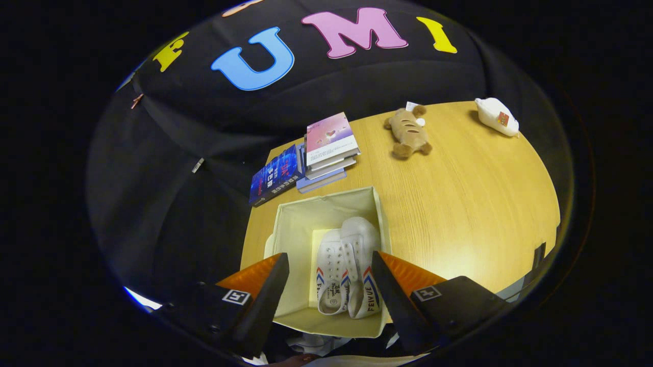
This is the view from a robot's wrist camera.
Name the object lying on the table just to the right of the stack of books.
It is a brown plush toy.
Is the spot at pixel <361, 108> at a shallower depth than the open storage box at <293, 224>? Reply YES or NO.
NO.
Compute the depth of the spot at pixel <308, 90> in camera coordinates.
About 58.7 centimetres from the camera.
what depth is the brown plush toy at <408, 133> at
Depth: 43.8 centimetres.
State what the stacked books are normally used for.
They are normally used for reading.
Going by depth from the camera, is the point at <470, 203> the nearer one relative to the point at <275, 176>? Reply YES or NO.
YES.
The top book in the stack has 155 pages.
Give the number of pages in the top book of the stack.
155 pages
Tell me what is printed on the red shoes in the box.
The shoes are white, not red.
